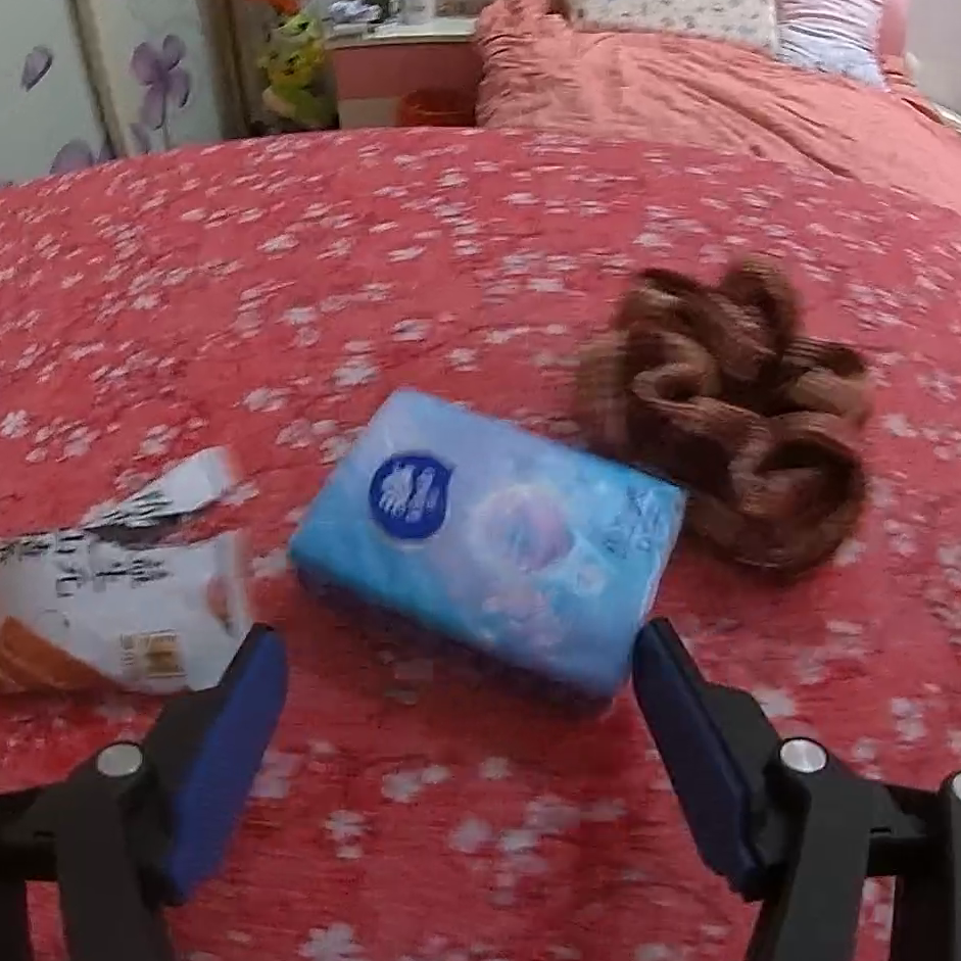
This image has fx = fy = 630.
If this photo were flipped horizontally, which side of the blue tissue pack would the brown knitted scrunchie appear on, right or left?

left

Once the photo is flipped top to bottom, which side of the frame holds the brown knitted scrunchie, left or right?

right

